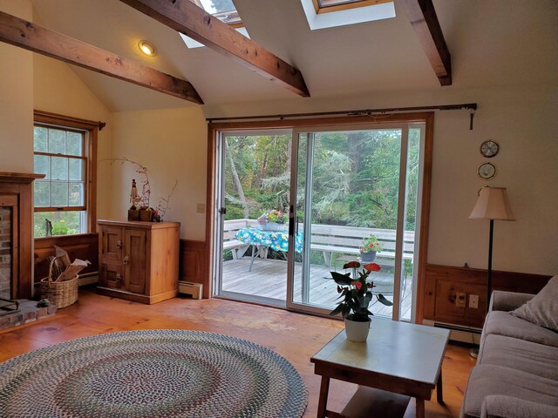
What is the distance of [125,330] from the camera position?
11.9 ft

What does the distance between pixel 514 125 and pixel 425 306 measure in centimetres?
173

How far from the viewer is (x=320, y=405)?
2127mm

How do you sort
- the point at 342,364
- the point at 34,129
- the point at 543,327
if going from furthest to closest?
the point at 34,129 → the point at 543,327 → the point at 342,364

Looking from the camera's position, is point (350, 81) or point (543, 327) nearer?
point (543, 327)

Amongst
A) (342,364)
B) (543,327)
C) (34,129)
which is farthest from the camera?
(34,129)

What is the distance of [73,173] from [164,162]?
46.0 inches

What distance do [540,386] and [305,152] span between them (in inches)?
119

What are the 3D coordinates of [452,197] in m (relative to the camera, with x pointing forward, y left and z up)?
(3.58, -1.55, 0.10)

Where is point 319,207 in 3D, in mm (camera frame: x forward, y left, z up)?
(4262, -430, 14)

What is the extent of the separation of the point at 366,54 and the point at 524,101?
1357mm

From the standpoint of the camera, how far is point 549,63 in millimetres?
3139

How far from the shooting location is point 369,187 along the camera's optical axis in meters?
4.03

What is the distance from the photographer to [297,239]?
4.32 metres

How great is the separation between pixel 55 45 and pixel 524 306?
403 centimetres

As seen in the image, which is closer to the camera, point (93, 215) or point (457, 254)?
point (457, 254)

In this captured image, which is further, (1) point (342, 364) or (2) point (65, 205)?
(2) point (65, 205)

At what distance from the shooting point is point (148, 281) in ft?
14.7

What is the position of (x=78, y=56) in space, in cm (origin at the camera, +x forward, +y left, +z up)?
(340, 169, 130)

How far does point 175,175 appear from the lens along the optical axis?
196 inches

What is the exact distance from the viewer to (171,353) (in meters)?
3.09

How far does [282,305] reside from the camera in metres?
4.48

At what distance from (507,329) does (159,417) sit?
2.11 metres
